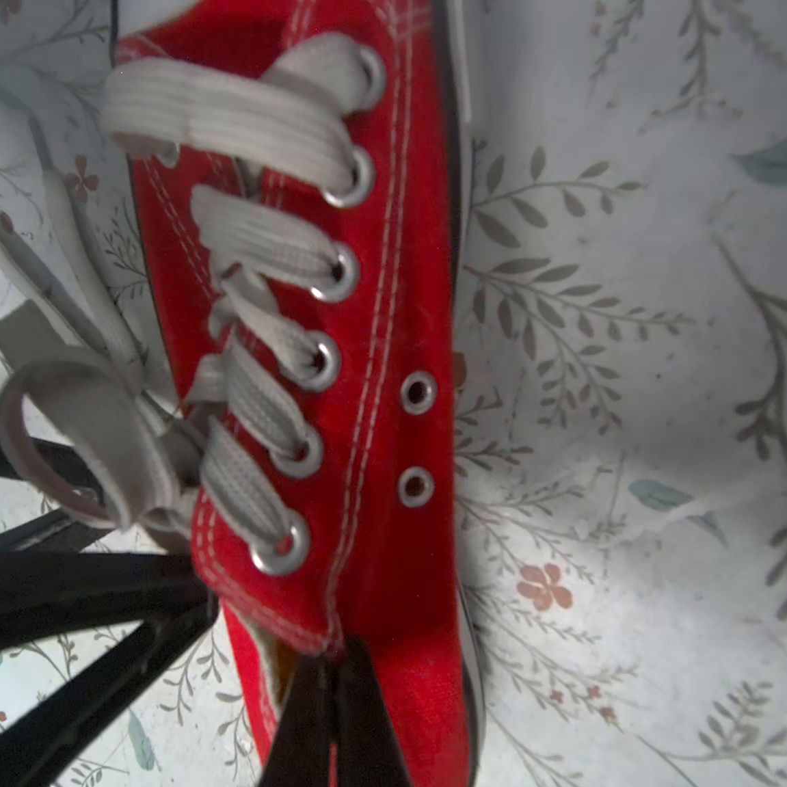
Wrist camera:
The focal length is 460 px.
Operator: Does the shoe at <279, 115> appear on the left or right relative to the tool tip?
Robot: left
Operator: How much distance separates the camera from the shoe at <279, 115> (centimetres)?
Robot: 7.7 cm
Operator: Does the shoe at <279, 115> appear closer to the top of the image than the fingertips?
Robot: yes
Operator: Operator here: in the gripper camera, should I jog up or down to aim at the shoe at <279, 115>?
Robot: up
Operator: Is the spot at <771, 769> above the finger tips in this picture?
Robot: no
